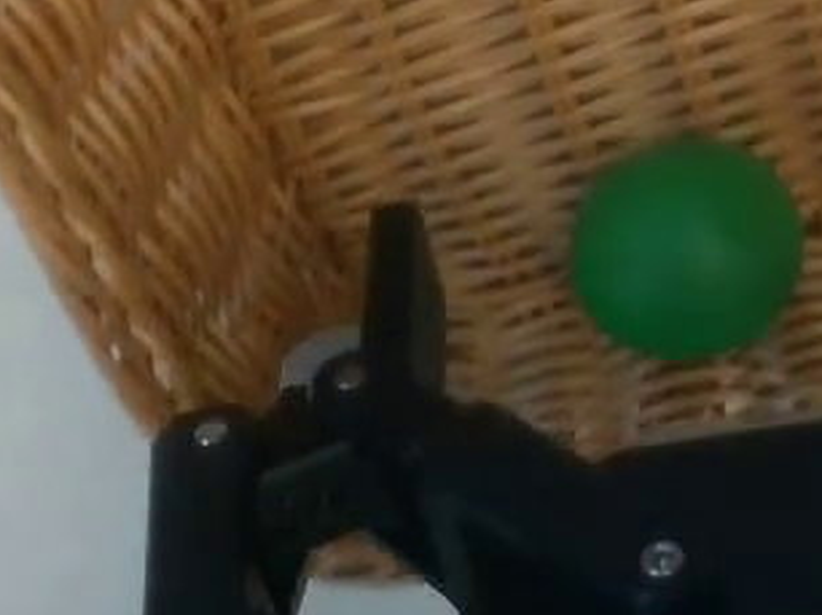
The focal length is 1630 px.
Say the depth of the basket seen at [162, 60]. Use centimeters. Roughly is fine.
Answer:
Close to 30 cm.
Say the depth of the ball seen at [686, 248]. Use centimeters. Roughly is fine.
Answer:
Close to 30 cm.
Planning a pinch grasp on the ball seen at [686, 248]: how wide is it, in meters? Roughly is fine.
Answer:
Roughly 0.04 m.
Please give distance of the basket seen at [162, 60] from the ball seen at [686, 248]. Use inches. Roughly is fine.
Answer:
It comes to 4 in.
